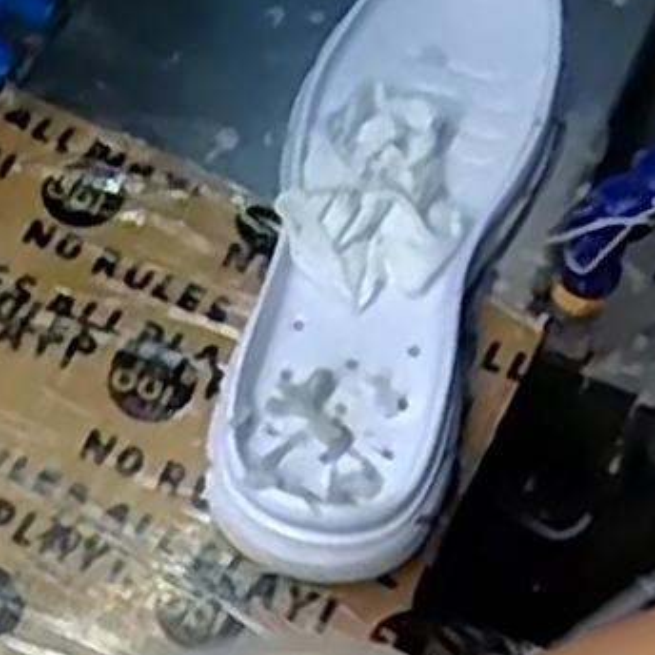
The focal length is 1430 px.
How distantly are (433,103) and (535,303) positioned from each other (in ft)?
0.298

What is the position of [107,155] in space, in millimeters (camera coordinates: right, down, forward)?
(-90, -70, 593)

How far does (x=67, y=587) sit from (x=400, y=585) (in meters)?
0.123

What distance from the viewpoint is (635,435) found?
2.194 feet

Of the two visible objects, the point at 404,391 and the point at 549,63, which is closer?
the point at 404,391

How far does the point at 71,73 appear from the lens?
62.1 centimetres

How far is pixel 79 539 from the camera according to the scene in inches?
20.74

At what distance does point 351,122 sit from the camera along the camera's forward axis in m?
0.573

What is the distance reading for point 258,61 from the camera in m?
0.638

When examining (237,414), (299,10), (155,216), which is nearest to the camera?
(237,414)

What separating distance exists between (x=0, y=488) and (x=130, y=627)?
2.90 inches

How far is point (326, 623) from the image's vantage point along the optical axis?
1.692 ft

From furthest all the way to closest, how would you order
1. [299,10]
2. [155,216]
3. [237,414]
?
[299,10] → [155,216] → [237,414]

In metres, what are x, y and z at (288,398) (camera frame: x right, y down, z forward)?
(-0.014, 0.026, 0.522)

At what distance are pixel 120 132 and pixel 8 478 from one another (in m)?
0.153

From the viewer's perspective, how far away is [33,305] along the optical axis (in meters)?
0.571

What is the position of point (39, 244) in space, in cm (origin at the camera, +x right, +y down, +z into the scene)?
(-11.6, -3.3, 58.0)

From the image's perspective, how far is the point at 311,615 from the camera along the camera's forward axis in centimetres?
51.6

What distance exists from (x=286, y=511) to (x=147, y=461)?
0.085 metres

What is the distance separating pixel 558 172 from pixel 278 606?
21.9cm

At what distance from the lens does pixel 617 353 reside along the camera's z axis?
633mm

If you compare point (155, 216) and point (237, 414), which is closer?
point (237, 414)

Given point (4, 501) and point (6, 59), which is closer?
point (4, 501)
